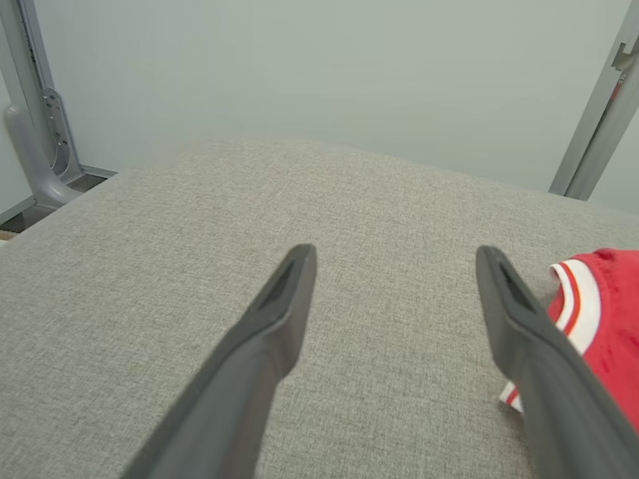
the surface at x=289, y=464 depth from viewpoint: 17.3 cm.
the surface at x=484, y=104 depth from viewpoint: 62.4 cm.
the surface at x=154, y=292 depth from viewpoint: 25.0 cm.
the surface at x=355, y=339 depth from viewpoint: 22.1 cm.
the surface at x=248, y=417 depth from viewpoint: 7.1 cm.
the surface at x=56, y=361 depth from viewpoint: 21.3 cm.
